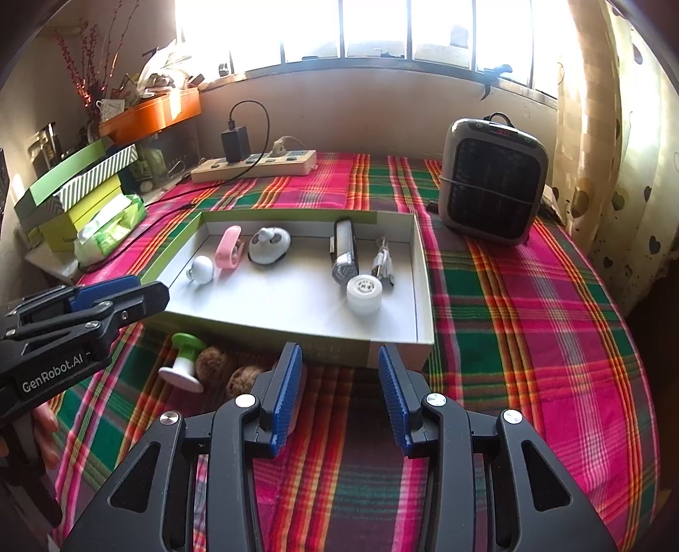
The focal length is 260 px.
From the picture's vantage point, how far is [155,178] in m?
0.469

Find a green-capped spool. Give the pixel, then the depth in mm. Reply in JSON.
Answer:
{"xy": [183, 361], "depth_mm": 148}

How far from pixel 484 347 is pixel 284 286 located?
174 mm

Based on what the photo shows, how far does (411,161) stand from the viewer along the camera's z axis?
470mm

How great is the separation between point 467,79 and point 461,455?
606 millimetres

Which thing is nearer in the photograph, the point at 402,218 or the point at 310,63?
the point at 402,218

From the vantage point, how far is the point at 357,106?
462mm

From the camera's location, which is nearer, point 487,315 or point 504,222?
point 487,315

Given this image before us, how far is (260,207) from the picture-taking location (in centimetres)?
33.8

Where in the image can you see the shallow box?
(297, 329)

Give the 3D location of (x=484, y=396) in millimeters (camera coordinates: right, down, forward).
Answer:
(100, 76, 146)

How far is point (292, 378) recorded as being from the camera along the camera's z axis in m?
0.097

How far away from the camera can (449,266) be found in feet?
0.789

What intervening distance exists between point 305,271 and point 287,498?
0.186 metres

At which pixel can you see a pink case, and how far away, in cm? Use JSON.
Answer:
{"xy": [228, 248], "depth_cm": 23.5}

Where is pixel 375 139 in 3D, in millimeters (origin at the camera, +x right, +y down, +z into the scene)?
(83, -317, 502)

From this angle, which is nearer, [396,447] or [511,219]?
[396,447]

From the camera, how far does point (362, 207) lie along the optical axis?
1.076ft

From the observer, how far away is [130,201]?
0.332 meters

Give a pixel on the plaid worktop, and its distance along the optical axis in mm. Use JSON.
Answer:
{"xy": [531, 323], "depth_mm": 184}

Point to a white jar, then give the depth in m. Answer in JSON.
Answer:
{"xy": [364, 294], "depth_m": 0.191}

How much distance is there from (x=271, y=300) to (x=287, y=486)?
0.477ft
